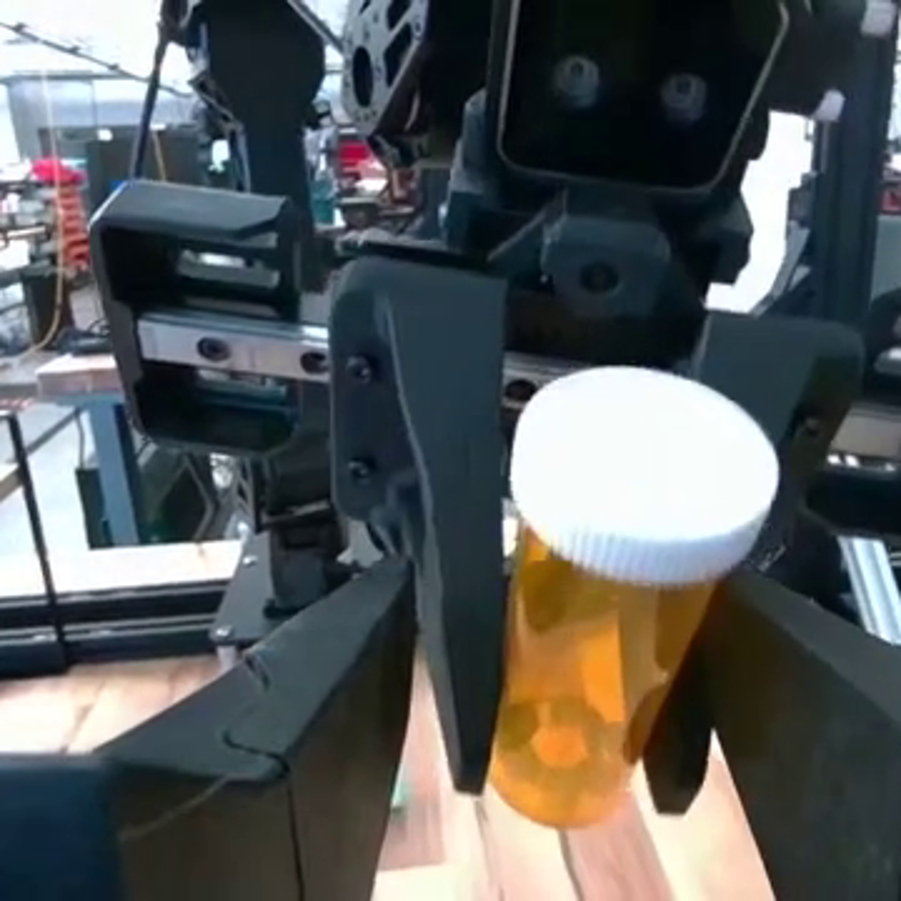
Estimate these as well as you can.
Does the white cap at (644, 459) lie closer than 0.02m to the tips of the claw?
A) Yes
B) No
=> B) No
